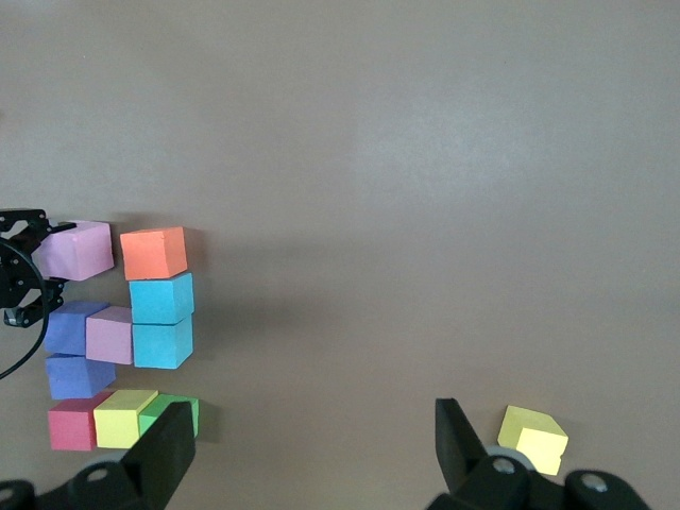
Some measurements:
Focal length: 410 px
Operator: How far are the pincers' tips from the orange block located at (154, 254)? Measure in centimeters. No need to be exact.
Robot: 44
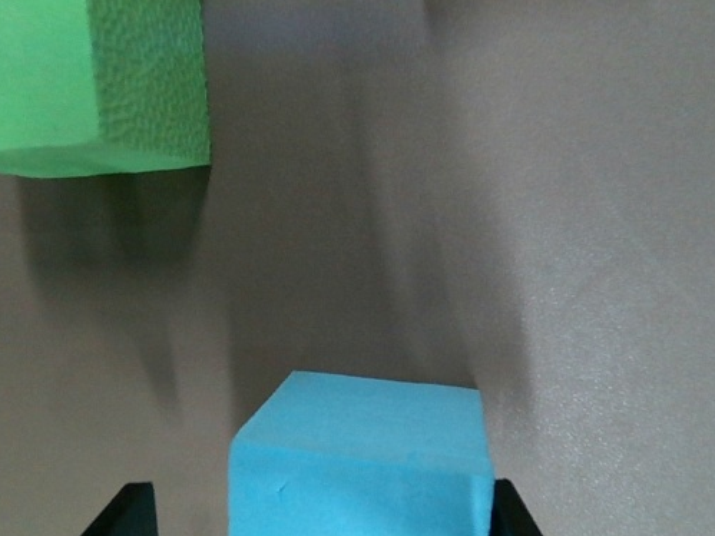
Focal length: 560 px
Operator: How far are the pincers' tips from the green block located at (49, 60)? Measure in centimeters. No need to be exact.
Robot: 13
